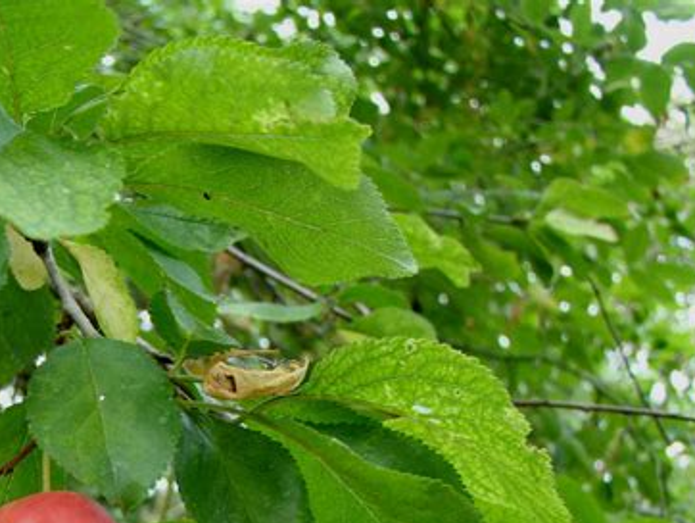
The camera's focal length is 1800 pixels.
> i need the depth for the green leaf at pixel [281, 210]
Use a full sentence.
The scene depth at the green leaf at pixel [281, 210] is 28.0 centimeters.
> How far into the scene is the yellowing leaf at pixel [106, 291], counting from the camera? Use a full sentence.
From where the picture was taken, the yellowing leaf at pixel [106, 291] is about 29.7 centimeters away.
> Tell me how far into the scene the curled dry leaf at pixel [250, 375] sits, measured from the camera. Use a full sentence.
Relative to the camera, the curled dry leaf at pixel [250, 375] sits at a depth of 27.7 centimeters.
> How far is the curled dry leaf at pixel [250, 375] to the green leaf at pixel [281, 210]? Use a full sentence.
The distance separating the curled dry leaf at pixel [250, 375] and the green leaf at pixel [281, 210] is roughly 2.6 centimeters.
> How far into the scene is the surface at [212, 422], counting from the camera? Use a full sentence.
The camera sees the surface at [212, 422] at a depth of 28.7 centimeters.
